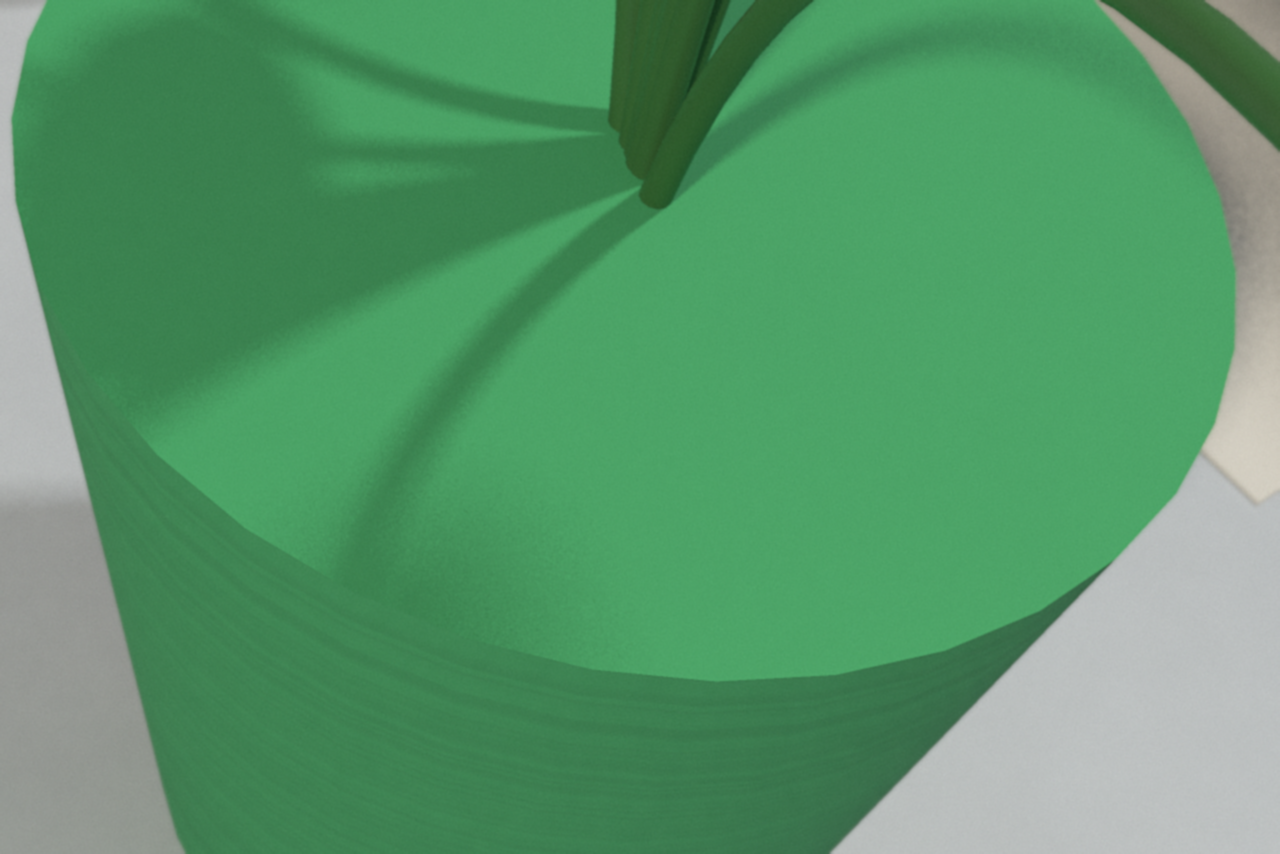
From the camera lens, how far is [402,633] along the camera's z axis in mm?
254

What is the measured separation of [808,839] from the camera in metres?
0.31

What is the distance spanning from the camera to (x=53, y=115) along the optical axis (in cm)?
28.3

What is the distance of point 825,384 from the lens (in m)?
0.28

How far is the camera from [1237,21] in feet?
1.77

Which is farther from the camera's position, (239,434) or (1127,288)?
(1127,288)

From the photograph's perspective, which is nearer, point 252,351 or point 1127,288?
point 252,351

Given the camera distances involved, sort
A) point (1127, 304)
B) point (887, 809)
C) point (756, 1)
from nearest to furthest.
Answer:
point (756, 1) < point (1127, 304) < point (887, 809)

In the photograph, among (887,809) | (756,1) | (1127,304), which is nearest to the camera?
(756,1)

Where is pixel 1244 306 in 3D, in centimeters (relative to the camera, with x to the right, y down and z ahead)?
(11.5, -2.3, 48.5)

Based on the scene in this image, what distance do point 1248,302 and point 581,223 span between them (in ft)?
0.77

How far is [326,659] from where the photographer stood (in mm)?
267

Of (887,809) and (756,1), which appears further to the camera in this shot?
(887,809)

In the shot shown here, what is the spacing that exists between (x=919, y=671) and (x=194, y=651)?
0.09 metres

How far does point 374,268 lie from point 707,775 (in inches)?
2.59

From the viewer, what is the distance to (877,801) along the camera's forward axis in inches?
12.71

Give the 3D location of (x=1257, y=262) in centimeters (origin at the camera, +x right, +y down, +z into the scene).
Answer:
(12.0, -3.2, 49.3)

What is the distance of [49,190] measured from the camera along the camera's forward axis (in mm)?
276

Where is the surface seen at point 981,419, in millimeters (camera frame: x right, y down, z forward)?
(38, -1, 280)

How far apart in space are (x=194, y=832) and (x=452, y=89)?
4.60 inches

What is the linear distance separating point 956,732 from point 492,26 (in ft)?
0.53

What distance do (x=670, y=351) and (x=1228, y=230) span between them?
248 mm

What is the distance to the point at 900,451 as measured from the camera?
27.5 centimetres
